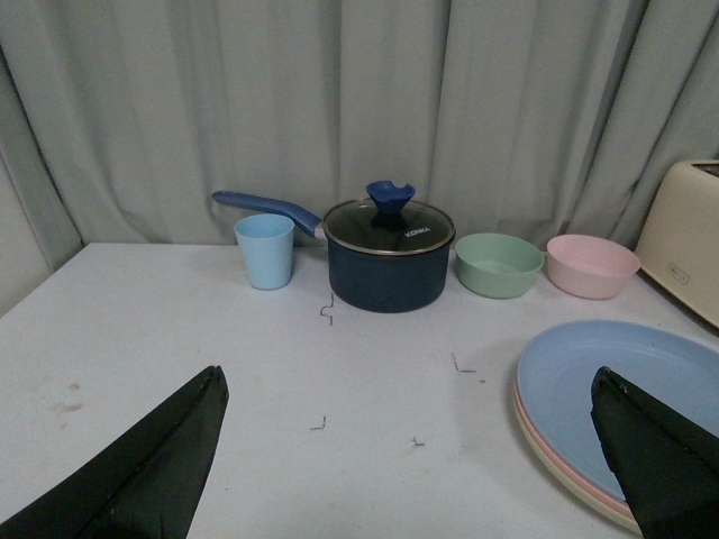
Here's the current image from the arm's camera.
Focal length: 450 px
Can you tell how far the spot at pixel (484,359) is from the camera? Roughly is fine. roughly 50 cm
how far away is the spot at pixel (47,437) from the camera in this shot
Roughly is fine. roughly 40 cm
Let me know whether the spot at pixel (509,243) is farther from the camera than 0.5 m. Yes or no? yes
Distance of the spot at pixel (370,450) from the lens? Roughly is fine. roughly 39 cm
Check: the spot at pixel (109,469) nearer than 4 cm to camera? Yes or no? no
